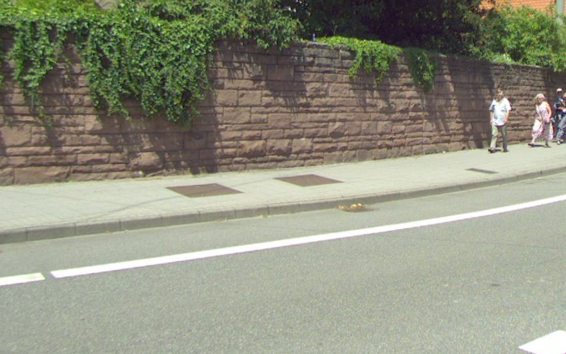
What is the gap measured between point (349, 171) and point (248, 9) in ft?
11.3

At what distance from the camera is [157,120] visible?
10914mm

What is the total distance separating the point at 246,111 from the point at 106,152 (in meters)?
2.59

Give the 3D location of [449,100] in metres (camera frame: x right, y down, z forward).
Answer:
(4.21, -1.84, 15.78)

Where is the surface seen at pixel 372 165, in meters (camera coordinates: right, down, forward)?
(1.83, -0.22, 12.94)

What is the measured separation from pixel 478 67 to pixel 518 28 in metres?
4.32

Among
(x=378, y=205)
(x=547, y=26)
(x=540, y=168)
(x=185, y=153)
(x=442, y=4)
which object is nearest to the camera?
(x=378, y=205)

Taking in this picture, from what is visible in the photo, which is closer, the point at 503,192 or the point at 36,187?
the point at 36,187

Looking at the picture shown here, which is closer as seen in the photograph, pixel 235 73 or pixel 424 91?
pixel 235 73

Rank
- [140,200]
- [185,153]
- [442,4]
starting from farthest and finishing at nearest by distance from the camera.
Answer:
[442,4], [185,153], [140,200]

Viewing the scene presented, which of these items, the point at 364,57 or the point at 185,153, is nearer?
the point at 185,153

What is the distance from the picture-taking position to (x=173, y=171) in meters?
11.1

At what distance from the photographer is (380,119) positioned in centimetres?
1402

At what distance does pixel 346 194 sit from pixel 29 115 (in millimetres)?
4890

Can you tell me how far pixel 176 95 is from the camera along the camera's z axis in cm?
1066

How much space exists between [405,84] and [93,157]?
727 centimetres

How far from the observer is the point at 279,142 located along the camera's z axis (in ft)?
40.4

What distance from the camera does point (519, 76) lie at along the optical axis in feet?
60.1

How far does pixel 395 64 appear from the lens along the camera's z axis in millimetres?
14173

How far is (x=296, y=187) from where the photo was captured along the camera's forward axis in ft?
33.7

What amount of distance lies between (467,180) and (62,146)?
22.6 ft

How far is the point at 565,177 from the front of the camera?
12.5 m

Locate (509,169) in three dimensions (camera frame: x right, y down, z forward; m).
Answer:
(4.73, -0.14, 13.06)
